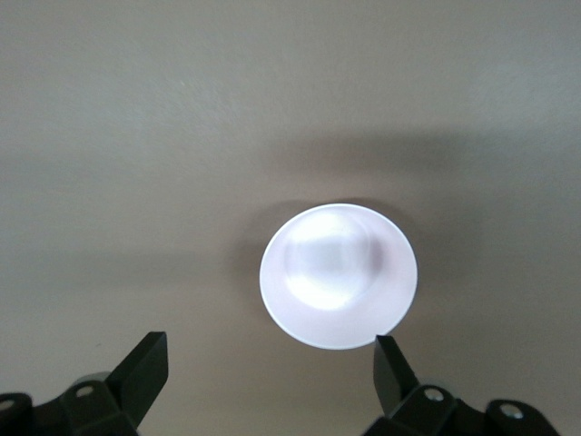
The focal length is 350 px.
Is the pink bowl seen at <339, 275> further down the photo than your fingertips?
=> no
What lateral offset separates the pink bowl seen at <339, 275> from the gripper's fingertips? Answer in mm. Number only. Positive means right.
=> 50
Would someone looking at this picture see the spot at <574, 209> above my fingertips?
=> yes
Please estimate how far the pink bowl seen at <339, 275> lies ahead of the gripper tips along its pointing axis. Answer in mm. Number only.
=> 145
